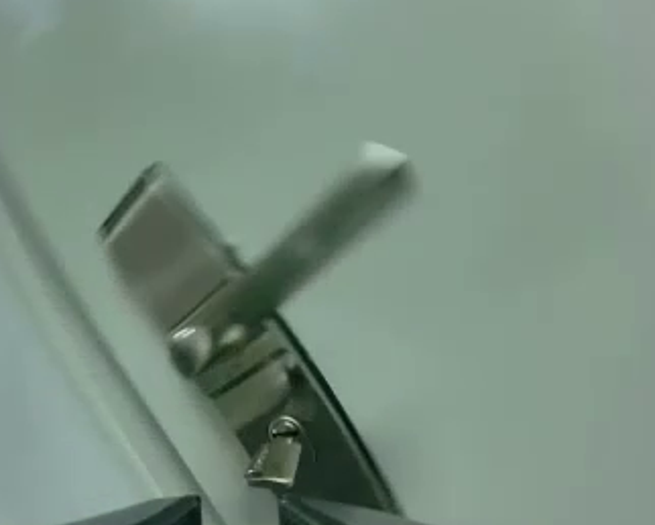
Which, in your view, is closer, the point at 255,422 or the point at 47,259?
the point at 255,422

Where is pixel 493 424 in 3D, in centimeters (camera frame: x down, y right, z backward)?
(9.6, 11.4, -18.2)

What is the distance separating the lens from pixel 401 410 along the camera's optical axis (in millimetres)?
187

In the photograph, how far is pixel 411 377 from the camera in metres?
0.190

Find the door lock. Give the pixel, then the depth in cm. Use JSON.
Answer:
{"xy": [257, 389], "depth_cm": 18.7}

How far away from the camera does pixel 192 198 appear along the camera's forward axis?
0.693 feet

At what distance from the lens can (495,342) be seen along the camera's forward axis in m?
0.189

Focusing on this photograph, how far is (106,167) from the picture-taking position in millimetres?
219

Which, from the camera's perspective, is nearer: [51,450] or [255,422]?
[255,422]

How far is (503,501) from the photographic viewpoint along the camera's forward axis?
0.173m

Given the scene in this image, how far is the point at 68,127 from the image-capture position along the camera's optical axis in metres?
0.226

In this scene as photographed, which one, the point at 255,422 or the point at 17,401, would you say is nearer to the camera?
the point at 255,422

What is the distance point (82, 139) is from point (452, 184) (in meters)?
0.296

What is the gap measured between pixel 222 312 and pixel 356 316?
8.8 cm

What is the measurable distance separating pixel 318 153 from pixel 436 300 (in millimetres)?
116

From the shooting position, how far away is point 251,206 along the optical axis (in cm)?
20.6

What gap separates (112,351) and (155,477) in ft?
0.482

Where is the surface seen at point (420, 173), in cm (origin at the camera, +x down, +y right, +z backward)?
(-5.5, 5.8, -20.3)

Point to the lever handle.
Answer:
(322,235)
